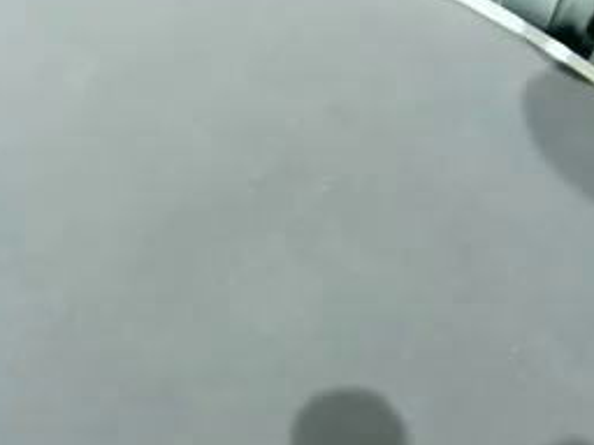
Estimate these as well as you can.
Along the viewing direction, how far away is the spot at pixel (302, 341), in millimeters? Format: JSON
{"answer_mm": 316}
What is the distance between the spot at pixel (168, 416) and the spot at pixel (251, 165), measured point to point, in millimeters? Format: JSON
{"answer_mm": 199}
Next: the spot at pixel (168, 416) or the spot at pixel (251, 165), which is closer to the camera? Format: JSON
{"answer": "spot at pixel (168, 416)"}
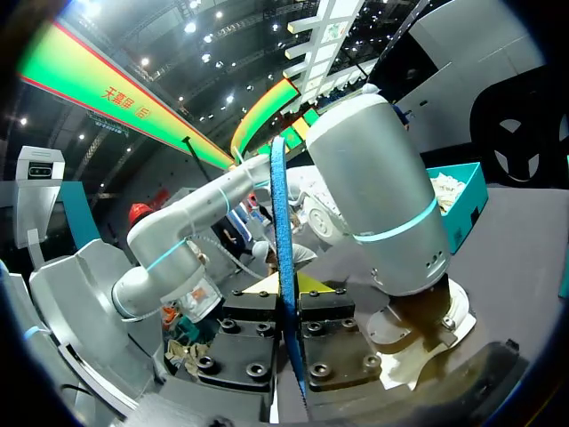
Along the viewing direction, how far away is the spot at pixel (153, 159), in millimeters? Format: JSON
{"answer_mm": 6236}
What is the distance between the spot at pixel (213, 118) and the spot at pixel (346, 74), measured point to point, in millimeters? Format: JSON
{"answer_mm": 5826}
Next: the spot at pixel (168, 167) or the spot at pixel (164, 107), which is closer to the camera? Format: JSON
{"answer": "spot at pixel (164, 107)"}
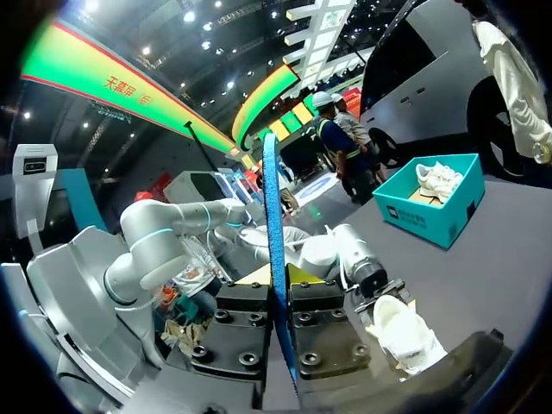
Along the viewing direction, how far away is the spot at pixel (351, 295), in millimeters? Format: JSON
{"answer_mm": 462}
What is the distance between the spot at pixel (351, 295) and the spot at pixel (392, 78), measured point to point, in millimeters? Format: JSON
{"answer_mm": 2556}
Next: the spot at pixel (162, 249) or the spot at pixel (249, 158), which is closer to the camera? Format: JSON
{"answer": "spot at pixel (162, 249)"}
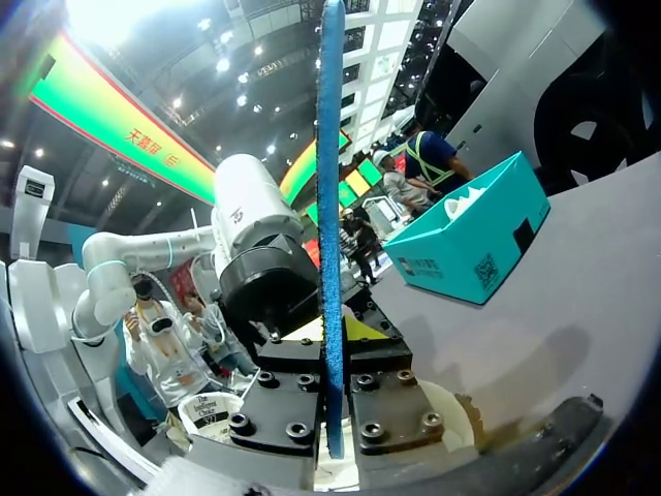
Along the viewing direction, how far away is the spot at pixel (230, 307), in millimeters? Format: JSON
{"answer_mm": 149}
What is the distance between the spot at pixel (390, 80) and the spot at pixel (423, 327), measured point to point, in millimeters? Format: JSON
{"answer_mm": 7921}
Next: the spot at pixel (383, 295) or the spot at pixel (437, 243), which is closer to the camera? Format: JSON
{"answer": "spot at pixel (437, 243)"}
